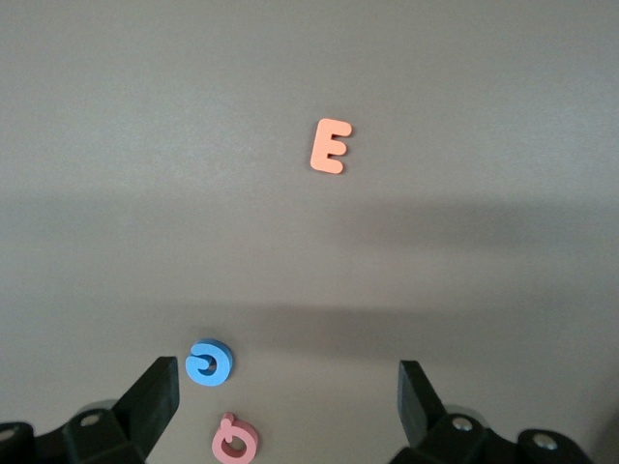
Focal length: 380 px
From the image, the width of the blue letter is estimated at 3.1 centimetres.
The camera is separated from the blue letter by 26.0 centimetres.
